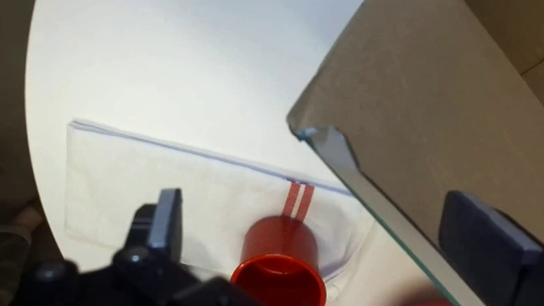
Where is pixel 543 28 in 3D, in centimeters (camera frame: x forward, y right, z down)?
(42.9, 22.7, -10.5)

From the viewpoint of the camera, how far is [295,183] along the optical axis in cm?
49.9

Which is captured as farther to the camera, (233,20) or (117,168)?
(117,168)

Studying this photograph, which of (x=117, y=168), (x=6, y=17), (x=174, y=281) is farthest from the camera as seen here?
(x=6, y=17)

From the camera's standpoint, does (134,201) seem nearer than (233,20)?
No

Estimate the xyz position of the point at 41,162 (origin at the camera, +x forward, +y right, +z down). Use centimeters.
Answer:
(52.4, -26.6, 1.1)

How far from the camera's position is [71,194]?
536 millimetres

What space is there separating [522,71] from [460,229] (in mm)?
342

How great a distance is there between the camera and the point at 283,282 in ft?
1.719

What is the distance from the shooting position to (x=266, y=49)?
0.454m

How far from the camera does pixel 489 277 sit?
14.2 centimetres

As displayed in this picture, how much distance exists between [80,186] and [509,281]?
1.601ft

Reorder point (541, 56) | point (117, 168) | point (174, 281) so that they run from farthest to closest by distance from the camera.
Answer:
point (117, 168)
point (541, 56)
point (174, 281)

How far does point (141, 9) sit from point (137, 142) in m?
0.138

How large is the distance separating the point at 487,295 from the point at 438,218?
0.137 ft

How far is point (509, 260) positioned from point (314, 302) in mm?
353

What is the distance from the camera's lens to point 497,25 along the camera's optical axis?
0.430 m

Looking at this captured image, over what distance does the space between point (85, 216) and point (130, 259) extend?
482 millimetres

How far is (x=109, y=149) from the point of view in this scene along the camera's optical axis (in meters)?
0.505

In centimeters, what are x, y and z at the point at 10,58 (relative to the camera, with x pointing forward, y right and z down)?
(130.0, -75.3, -27.5)

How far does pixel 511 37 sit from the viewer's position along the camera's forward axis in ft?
1.422

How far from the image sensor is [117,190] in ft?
1.729
